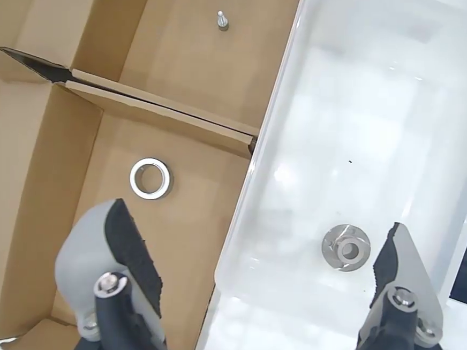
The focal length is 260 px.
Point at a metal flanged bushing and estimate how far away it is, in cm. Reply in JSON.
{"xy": [137, 172], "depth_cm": 30.8}
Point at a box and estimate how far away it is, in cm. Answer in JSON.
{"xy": [104, 58], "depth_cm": 28.3}
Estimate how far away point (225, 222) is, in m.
0.315
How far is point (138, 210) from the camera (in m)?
0.321
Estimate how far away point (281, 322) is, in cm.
31.7
